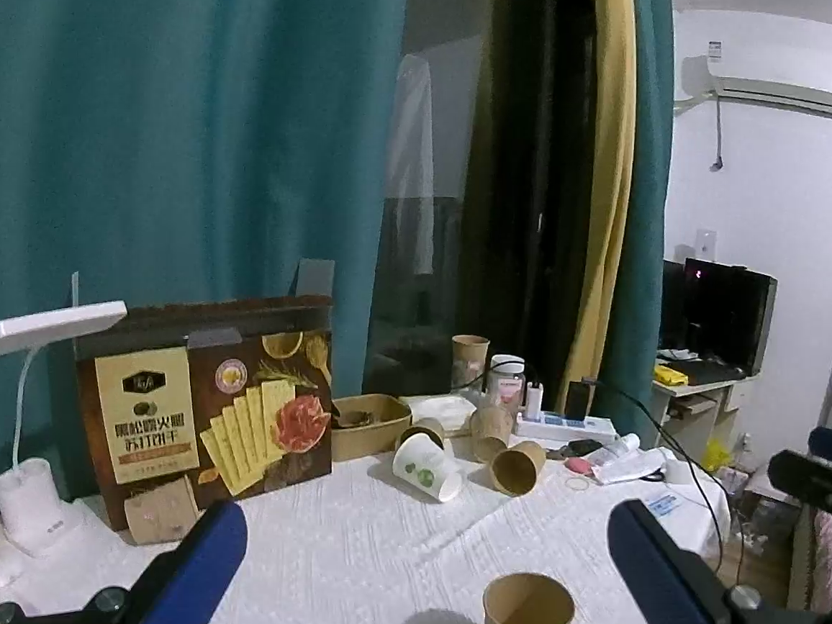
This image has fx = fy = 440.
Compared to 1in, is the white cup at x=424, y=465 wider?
Yes
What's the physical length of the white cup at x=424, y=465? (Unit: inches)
3.9in
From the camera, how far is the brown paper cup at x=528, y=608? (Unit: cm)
34.0cm
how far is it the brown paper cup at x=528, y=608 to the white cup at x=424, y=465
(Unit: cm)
27.6cm
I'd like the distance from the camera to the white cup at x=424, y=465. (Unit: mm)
588mm
